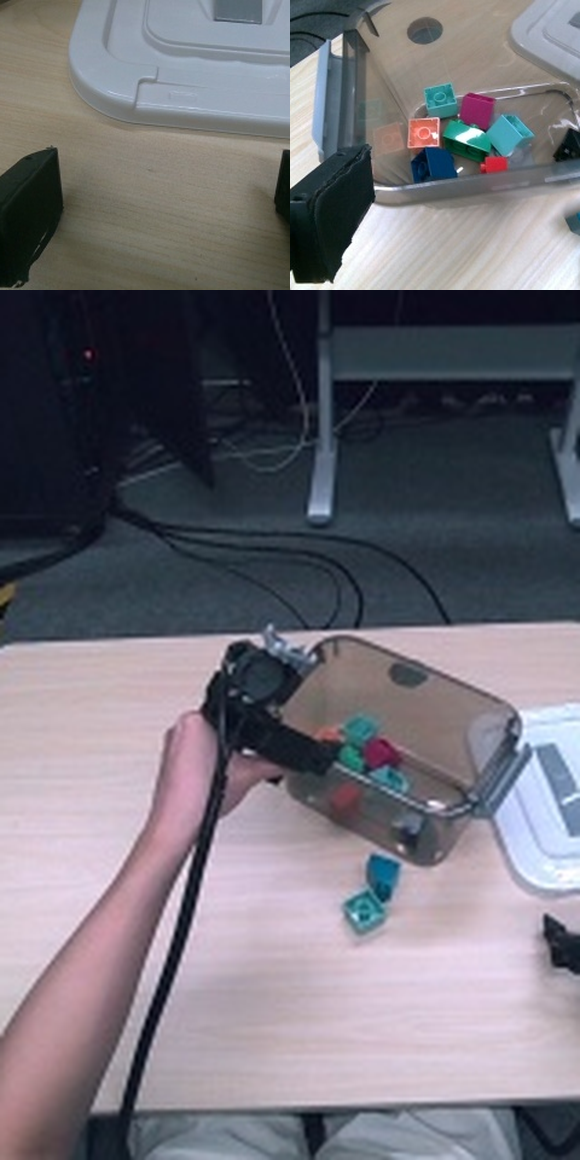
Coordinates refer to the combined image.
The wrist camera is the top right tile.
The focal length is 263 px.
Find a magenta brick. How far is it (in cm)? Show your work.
Pixel: (477, 110)
Edge pixels: (460, 106), (492, 114)
Apparent size = sqrt((492 - 460)**2 + (114 - 106)**2) = 33 px
True size ~ 3.3 cm
Depth = focal length * true size / apparent size = 263 * 3.3 / 33 = 26.3 cm
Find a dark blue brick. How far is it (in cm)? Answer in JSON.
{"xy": [434, 164], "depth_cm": 24.3}
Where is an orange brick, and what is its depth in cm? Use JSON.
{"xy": [423, 132], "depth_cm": 26.8}
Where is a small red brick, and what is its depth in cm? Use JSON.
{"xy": [494, 164], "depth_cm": 23.6}
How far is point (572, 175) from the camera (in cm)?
13.3
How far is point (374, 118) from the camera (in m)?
0.190
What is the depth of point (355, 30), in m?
0.187
